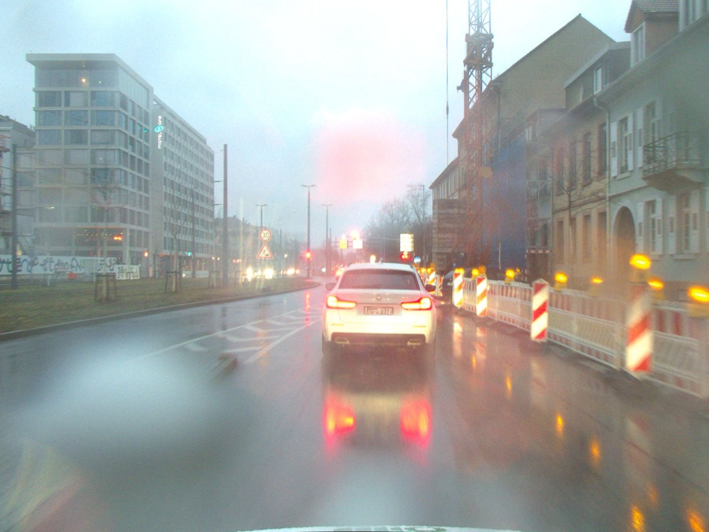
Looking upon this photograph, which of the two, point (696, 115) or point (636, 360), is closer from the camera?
point (636, 360)

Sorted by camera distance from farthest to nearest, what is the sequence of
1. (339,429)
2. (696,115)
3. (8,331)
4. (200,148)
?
(200,148) > (696,115) > (8,331) > (339,429)

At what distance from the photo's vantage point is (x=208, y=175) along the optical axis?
33169 millimetres

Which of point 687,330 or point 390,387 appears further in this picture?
point 390,387

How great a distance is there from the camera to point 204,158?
33.2 m

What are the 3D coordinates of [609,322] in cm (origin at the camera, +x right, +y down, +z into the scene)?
(314, 66, 880)

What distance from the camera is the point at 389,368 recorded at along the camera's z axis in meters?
10.3

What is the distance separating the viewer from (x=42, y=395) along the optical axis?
729 cm

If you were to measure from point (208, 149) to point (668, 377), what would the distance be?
90.0 feet

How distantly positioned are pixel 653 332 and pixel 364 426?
13.4 ft

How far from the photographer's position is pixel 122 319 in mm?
17325

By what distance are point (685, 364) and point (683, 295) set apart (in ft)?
2.50

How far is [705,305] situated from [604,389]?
59.5 inches

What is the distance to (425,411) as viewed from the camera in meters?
10.3

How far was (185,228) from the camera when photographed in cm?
3318

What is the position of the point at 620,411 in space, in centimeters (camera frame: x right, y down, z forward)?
(320, 167, 862)

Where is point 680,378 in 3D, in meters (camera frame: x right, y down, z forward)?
(3.75, 1.23, 8.25)

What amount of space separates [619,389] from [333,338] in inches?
155

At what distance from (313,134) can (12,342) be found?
22.1 meters

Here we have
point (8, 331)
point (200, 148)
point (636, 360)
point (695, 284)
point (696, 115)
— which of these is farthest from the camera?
point (200, 148)

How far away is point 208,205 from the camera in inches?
1312

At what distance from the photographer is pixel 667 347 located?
807 centimetres

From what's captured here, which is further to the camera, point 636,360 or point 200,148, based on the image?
point 200,148
